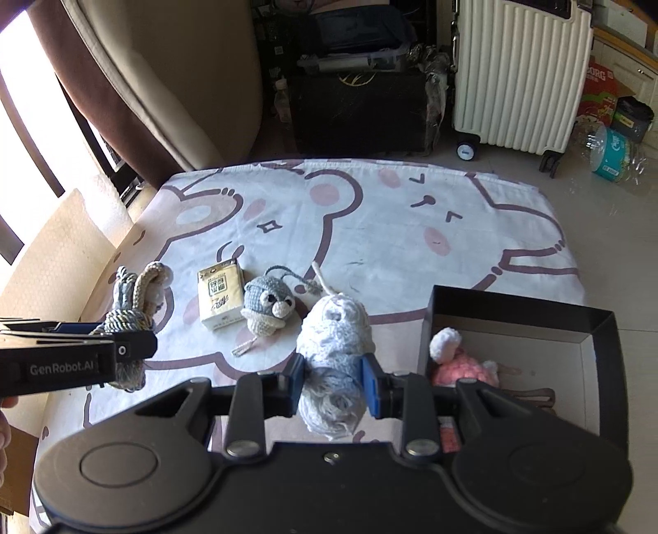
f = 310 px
**Question:** Along the viewing direction, how far away is the spot at pixel (137, 459)? Roughly is fine.
**Answer:** around 4cm

**Question:** Can you estimate how far the spot at pixel (137, 459) is from the spot at pixel (385, 173)? Roughly is fine.
**Answer:** around 46cm

**Question:** How much distance separates the camera from the spot at pixel (208, 121)? Roughly is fine.
**Answer:** around 52cm

**Question:** the depth at the spot at pixel (253, 80)? Roughly is fine.
**Answer:** around 70cm

**Question:** Give me the range from the camera to the spot at pixel (166, 355). Roughly is fine.
**Answer:** around 31cm

